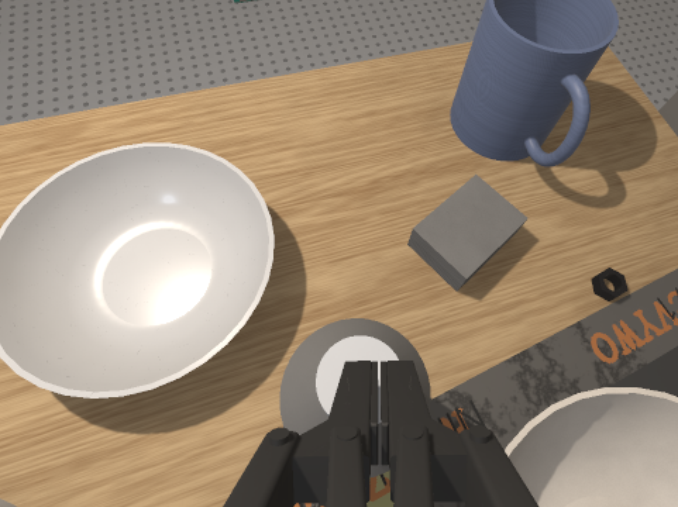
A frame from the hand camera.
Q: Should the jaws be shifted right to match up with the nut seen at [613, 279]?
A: yep
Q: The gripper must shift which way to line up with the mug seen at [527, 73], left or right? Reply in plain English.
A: The lateral correction needed for the mug seen at [527, 73] is to the right.
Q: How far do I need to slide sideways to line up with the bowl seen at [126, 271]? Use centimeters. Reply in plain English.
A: The side offset from the fingertips to the bowl seen at [126, 271] works out to 16 centimeters left.
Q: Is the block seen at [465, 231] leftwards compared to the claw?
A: nope
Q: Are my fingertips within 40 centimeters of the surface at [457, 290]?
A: yep
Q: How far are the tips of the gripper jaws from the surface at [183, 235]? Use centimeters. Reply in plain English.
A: Straight-line range from the fingertips to the surface at [183, 235]: 21 centimeters.
